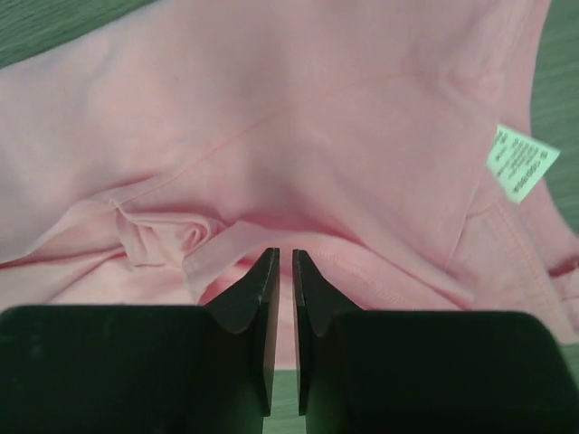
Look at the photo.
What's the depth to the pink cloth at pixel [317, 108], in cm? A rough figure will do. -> 18
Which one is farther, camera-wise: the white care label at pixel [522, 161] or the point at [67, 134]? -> point at [67, 134]
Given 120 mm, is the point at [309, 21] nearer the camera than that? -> no
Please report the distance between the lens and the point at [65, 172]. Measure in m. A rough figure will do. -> 0.21
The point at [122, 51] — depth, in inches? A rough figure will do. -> 7
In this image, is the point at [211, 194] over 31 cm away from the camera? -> no
